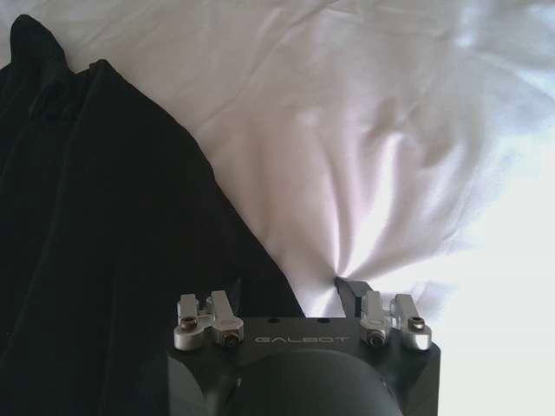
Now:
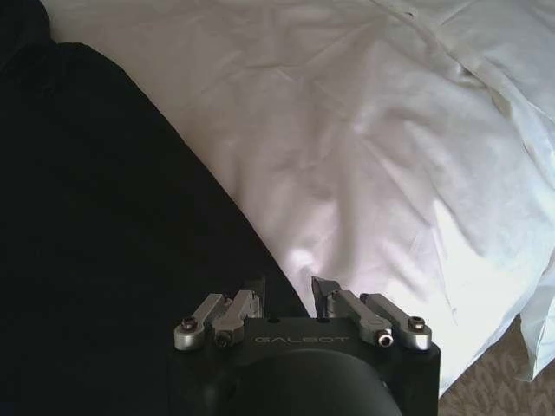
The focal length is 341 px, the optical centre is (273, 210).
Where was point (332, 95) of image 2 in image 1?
[410, 13]
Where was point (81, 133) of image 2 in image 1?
[144, 168]
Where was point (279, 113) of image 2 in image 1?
[350, 62]
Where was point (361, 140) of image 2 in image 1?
[473, 56]
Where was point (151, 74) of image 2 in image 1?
[189, 75]
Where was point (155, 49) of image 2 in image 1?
[183, 46]
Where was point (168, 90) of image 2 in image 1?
[214, 85]
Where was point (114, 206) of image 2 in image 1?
[205, 237]
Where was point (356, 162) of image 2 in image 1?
[478, 87]
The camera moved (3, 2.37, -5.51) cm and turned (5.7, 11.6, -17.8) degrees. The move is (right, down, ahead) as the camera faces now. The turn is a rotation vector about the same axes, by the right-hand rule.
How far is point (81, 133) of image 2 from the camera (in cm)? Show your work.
Match in image 1: (144, 168)
Lens distortion: small
Corrected for the turn = (144, 168) rotated by (-5.7, -11.6, 17.8) degrees = (77, 147)
Shift in y = 147 - 133 = 14 px
Pixels from centre = 147 - 210 = -63 px
Depth = (focal length · move down - pixels from centre · move ahead) / shift = (341 · 2.37 - (-63) · (-5.51)) / 14 = (808.17 - 347.13) / 14 = 461.04 / 14 = 32.9 cm
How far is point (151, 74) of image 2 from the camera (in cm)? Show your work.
Match in image 1: (189, 75)
Lens distortion: small
Corrected for the turn = (189, 75) rotated by (-5.7, -11.6, 17.8) degrees = (160, 76)
Shift in x = 160 - 151 = 9 px, too small to triangulate
Depth ≈ 39.4 cm
